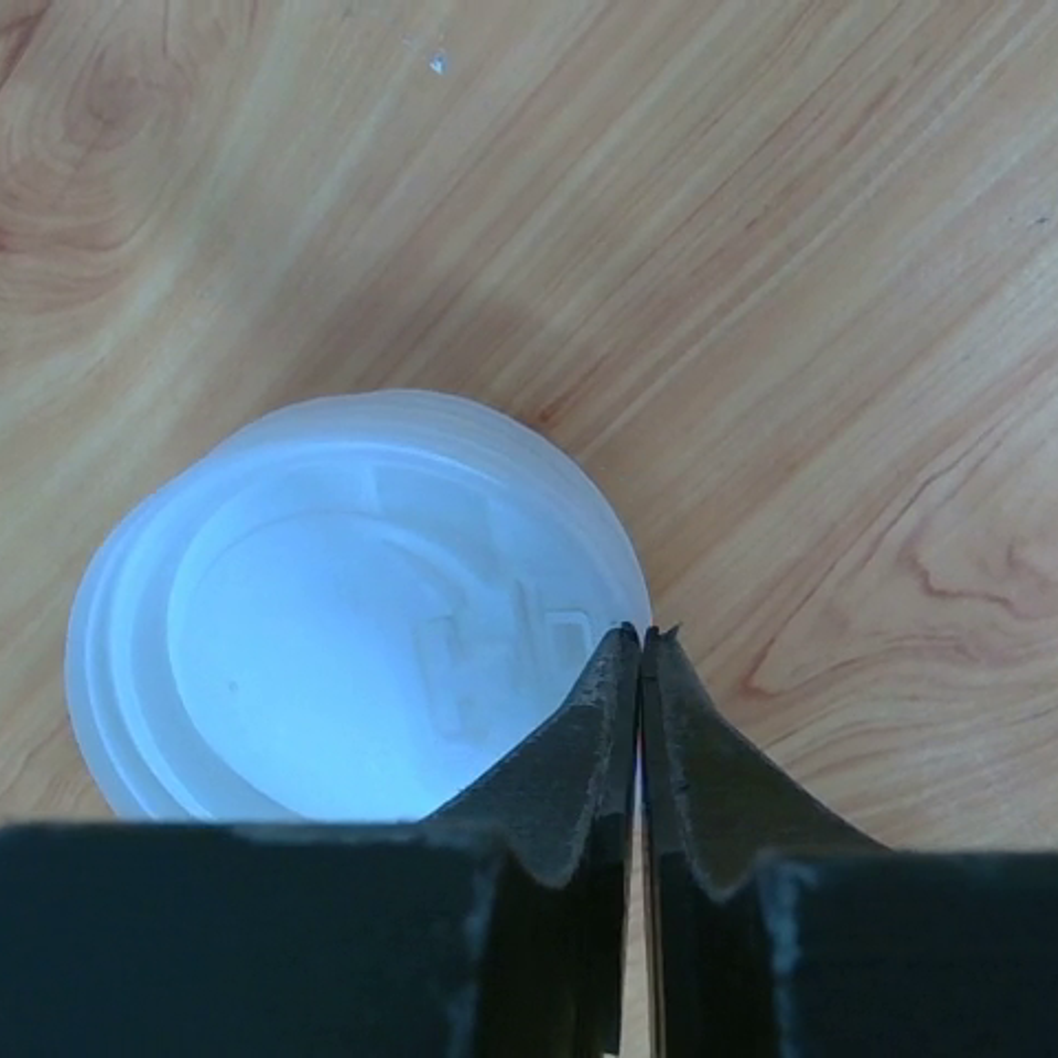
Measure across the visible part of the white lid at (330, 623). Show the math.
Physical size ≈ 10.1 cm
Endpoints: (103, 790), (562, 455)
Size in the image = √((562 - 103)² + (790 - 455)²) = 568 px
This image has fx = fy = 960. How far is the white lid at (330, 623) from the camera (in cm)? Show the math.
Distance from the camera = focal length · physical size / size in the image = 960 · 10.1 / 568 = 17.1 cm
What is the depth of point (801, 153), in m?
0.166
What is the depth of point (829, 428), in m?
0.178
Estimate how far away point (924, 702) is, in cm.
18.9
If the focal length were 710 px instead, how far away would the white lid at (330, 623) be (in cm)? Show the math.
Distance from the camera = focal length · physical size / size in the image = 710 · 10.1 / 568 = 12.6 cm
